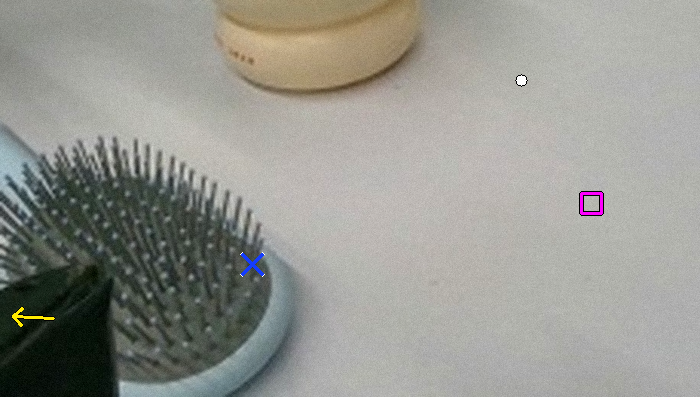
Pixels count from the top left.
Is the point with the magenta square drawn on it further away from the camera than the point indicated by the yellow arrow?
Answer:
Yes
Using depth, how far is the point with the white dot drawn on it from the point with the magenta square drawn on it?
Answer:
About 87 millimetres
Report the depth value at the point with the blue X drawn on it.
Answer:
About 210 millimetres
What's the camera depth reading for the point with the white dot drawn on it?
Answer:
About 309 millimetres
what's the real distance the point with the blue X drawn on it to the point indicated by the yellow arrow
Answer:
About 138 millimetres
